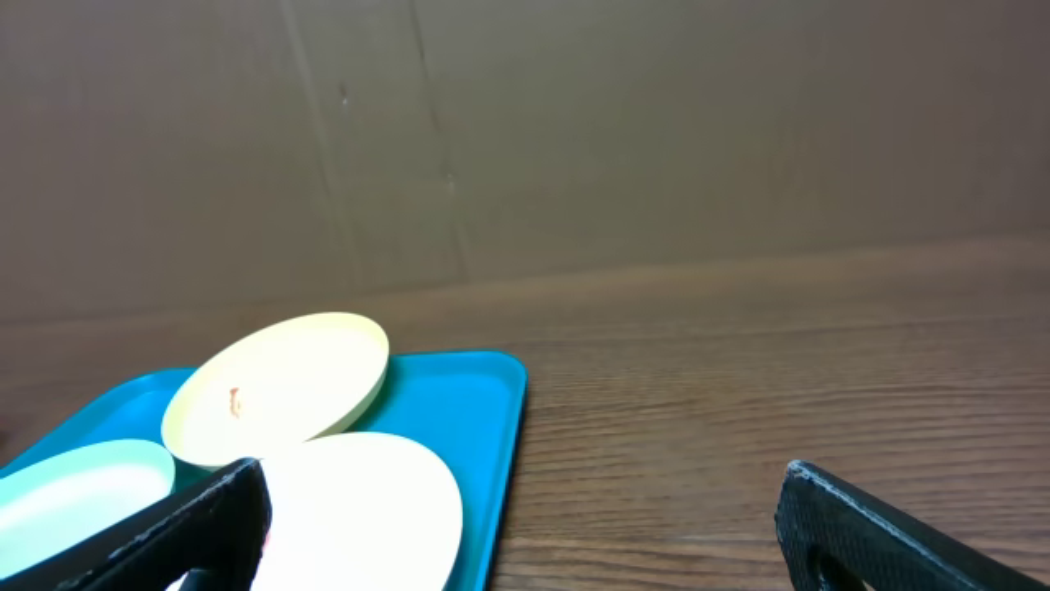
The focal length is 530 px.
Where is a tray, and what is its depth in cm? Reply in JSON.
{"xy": [478, 409], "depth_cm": 41.7}
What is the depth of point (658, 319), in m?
0.499
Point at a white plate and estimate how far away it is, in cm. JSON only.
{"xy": [355, 509], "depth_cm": 33.7}
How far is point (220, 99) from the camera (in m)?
0.597
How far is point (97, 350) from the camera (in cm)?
64.0
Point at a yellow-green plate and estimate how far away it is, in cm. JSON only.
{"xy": [281, 386], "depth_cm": 47.1}
